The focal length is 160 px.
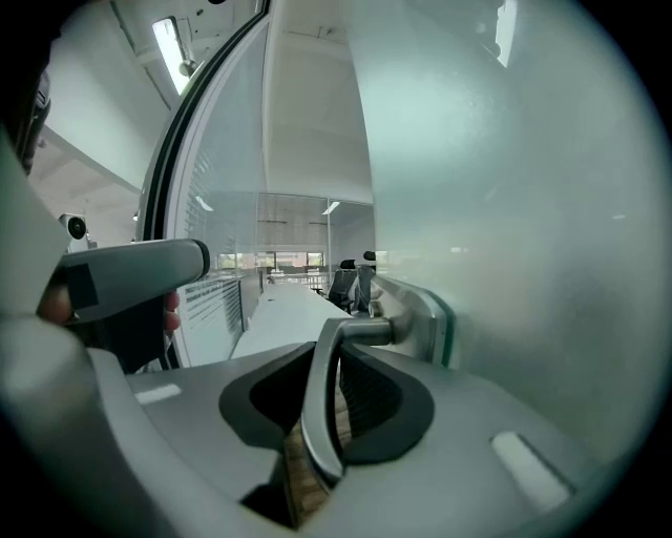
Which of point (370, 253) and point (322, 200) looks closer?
point (370, 253)

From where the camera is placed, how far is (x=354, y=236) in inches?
139.72

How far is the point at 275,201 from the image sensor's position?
3135 mm

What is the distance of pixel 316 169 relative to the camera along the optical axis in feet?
10.43

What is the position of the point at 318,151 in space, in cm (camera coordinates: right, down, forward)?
(-35.7, -257.2, 309.9)

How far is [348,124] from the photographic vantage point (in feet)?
8.42

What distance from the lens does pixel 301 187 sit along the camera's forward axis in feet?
10.43

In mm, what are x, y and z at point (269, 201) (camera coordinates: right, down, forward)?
(-1396, -1387, 3106)

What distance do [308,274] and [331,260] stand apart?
0.60 metres

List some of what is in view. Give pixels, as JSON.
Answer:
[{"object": "metal lock plate", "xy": [428, 322]}]

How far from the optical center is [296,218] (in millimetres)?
3285

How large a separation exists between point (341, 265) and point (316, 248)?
75.7 centimetres

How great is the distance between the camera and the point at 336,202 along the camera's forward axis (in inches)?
133.19

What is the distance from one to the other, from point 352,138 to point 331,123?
624 mm

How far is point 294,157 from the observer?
3.00 m

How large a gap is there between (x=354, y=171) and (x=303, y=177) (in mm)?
1191

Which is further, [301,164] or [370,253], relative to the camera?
[301,164]
